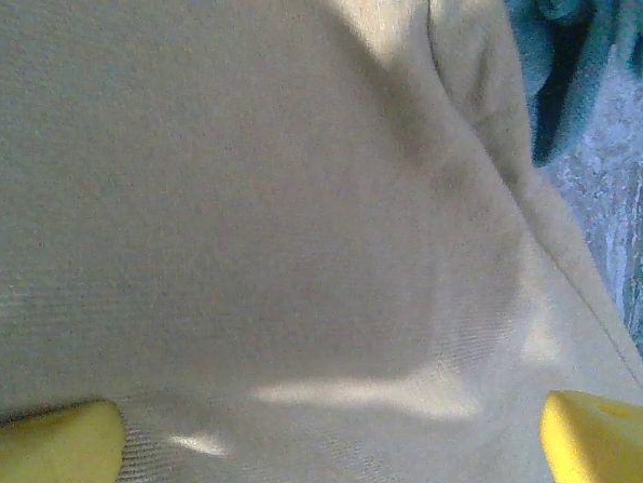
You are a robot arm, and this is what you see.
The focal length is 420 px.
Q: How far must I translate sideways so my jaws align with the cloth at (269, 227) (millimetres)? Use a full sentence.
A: To be in line with the cloth at (269, 227), the fingertips should slide 15 millimetres to the left.
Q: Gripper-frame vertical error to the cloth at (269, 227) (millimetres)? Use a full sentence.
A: The up/down move of the end effector in its own frame that lines it up with the cloth at (269, 227) is 32 millimetres up.
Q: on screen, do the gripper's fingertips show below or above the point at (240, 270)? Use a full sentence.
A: The gripper's fingertips appear below the point at (240, 270) in the image.
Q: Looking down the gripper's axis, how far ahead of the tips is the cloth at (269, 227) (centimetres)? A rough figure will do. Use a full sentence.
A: The approach depth from the fingertips to the cloth at (269, 227) is about 3 centimetres.
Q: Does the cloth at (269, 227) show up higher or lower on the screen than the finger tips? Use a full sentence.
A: The cloth at (269, 227) is higher in the camera image.
